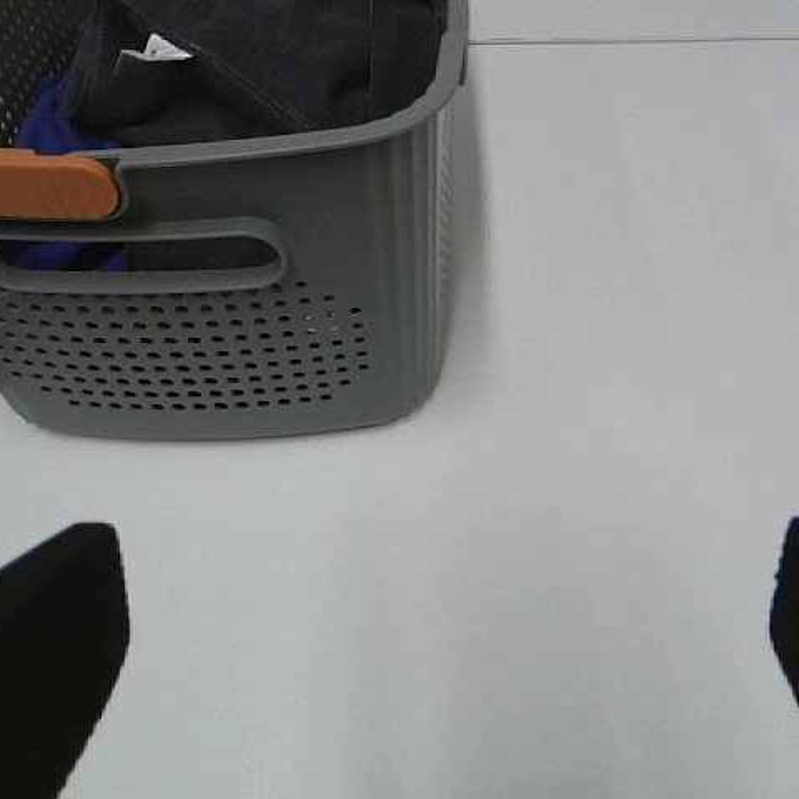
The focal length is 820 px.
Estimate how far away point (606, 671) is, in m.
0.356
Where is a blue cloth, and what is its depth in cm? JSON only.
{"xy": [45, 127], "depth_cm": 47.3}
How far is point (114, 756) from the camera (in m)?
0.337
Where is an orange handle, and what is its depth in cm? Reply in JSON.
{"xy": [14, 178], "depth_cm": 28.4}
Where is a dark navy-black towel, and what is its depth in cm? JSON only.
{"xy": [280, 57], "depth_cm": 44.8}
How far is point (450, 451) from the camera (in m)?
0.431
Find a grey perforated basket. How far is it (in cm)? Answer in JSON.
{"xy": [207, 343], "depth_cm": 36.7}
